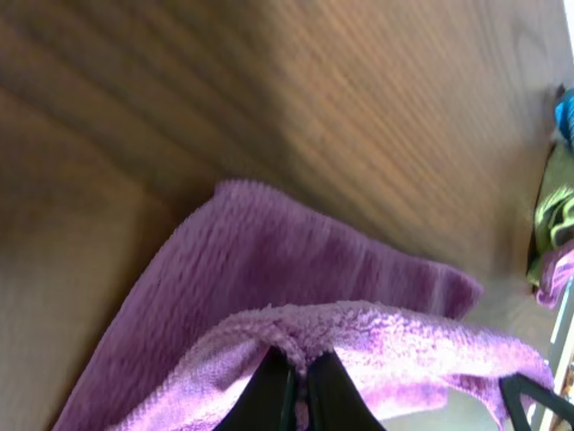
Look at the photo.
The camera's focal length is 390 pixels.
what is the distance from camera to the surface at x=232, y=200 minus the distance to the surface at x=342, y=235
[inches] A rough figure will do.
-2
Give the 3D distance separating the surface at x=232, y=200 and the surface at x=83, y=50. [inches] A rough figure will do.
3
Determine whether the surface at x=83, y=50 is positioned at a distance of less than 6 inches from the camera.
Yes.
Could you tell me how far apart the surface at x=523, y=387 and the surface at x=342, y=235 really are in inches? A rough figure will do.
8
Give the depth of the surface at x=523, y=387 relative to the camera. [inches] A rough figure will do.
11
